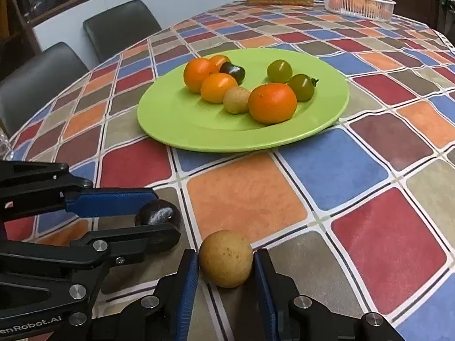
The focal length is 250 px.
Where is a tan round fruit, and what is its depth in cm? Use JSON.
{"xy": [225, 255], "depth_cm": 11.3}
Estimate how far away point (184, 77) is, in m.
0.243
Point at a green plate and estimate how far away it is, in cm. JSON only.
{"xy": [174, 116], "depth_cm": 22.7}
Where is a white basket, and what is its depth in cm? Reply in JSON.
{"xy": [348, 2], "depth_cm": 51.8}
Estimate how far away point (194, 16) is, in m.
0.700
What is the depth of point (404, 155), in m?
0.164
